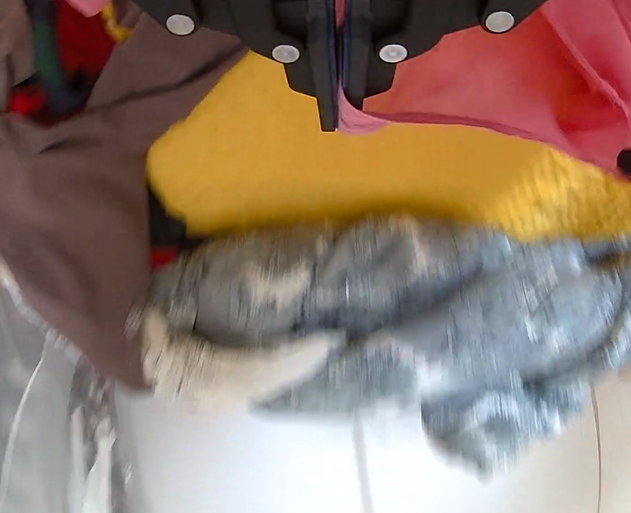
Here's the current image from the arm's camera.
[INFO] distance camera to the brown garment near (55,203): 286 mm
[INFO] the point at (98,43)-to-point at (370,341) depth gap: 267 mm
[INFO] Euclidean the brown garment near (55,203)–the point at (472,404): 600 mm
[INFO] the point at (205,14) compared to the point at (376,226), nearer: the point at (205,14)
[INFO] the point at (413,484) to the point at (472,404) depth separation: 433 mm
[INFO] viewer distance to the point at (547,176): 415 mm
